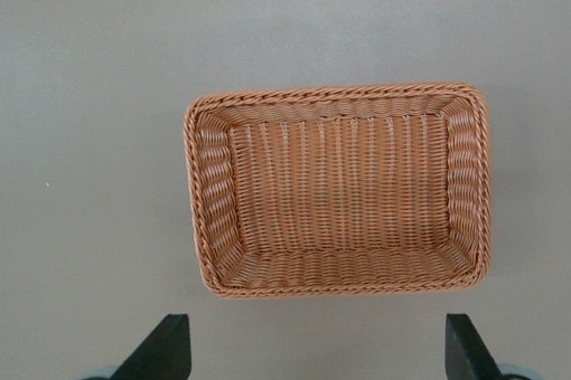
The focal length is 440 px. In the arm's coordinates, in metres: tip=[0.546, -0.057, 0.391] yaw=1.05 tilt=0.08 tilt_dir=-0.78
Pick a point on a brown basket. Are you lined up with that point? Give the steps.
Brown basket: pixel (331, 95)
Where the gripper would land: (344, 157)
Error right in the picture: about -0.012 m
Error up in the picture: about 0.079 m
Picture right, in the arm's axes = (cos(yaw), sin(yaw)) = (cos(1.05), sin(1.05)) = (0.498, 0.867)
Picture up, in the arm's axes = (-sin(yaw), cos(yaw)) = (-0.867, 0.498)
Move = error right * picture right + error up * picture up = -0.012 * (0.498, 0.867) + 0.079 * (-0.867, 0.498) = (-0.074, 0.029) m
Goal = tip + move = (0.546, -0.057) + (-0.074, 0.029) = (0.472, -0.028) m
Distance to move = sqrt((-0.074)^2 + 0.029^2) = 0.079 m
Lined up (within 0.02 m)? 0.079 >= 0.02, so no
